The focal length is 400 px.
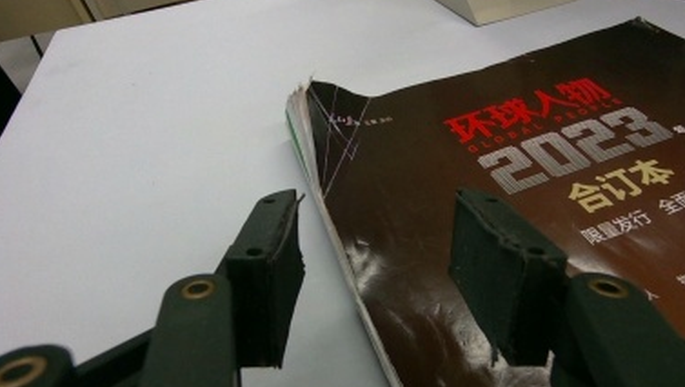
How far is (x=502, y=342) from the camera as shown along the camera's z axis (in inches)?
2.95

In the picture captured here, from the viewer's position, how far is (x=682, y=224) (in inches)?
5.09

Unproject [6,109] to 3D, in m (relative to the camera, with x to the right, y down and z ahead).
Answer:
(-0.900, -0.224, 1.051)

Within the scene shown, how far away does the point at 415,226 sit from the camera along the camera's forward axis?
0.140 m

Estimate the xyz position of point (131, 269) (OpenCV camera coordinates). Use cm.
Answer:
(-7.9, 2.9, 14.8)

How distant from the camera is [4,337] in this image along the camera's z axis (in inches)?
5.30

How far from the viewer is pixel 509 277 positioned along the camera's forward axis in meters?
0.071

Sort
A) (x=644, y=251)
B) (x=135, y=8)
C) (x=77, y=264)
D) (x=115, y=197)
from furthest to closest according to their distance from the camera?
(x=135, y=8) > (x=115, y=197) > (x=77, y=264) > (x=644, y=251)

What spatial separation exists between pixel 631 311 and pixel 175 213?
157 millimetres

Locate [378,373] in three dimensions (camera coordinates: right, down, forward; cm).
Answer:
(1.0, 5.1, 11.2)

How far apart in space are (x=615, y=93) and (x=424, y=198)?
0.364ft

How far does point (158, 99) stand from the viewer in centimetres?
23.4

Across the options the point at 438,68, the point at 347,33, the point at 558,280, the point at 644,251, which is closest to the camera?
the point at 558,280

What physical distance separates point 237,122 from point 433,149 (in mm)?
103

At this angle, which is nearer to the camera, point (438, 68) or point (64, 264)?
point (64, 264)

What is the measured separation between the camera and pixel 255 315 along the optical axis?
74 millimetres

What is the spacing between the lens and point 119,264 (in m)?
0.151

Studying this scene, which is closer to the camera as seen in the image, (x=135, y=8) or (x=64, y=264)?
(x=64, y=264)

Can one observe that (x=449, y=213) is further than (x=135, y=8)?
No

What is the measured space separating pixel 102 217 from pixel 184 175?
0.124 ft

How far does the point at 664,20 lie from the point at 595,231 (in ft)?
0.599

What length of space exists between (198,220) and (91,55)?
21.2 cm

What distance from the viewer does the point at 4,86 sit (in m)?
1.015
